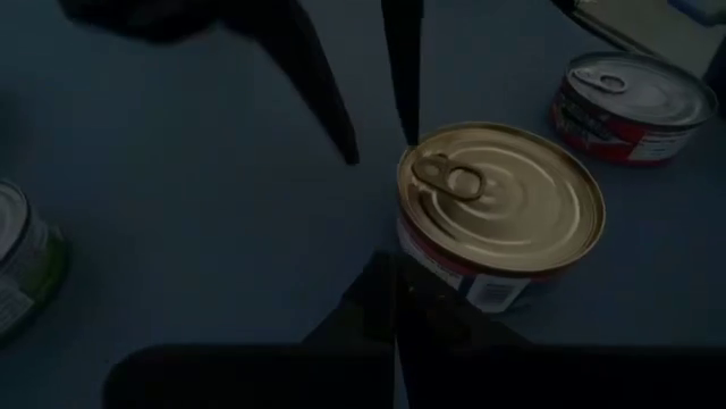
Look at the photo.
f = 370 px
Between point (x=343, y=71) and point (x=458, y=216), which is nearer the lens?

point (x=458, y=216)

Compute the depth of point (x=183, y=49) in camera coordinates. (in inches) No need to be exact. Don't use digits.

thirteen inches

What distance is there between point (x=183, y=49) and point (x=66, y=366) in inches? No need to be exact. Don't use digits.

eleven inches

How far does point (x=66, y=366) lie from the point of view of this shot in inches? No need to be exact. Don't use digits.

six inches

